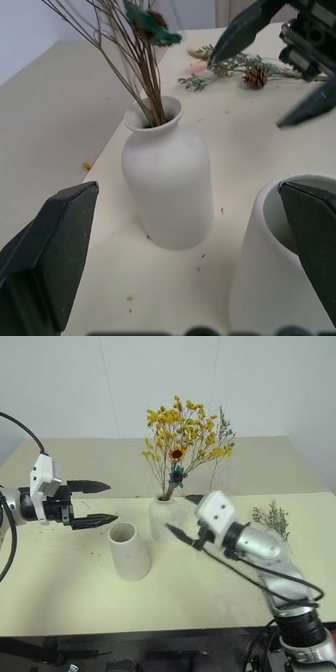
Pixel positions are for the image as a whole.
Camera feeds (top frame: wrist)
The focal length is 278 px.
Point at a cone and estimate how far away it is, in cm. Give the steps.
Pixel: (255, 76)
Edges: (243, 79), (267, 75)
Span in the image = sqrt((267 - 243)^2 + (79 - 75)^2) = 24 px
True span: about 3.8 cm
Distance from the camera = focal length * true span / span in the image = 278 * 3.8 / 24 = 44.0 cm
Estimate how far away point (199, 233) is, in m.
0.273
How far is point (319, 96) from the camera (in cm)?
16.7
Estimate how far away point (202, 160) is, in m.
0.228
